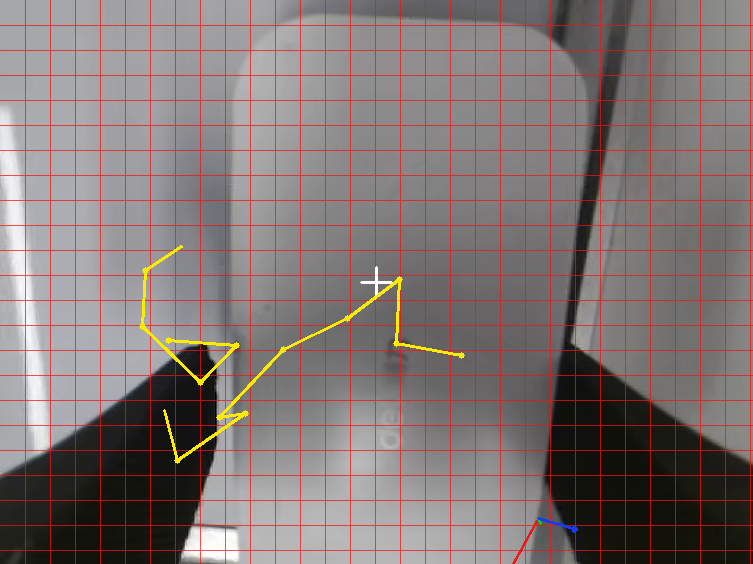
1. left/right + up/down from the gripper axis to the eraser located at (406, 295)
right 0.6cm / up 2.2cm
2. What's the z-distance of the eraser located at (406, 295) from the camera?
10.9cm
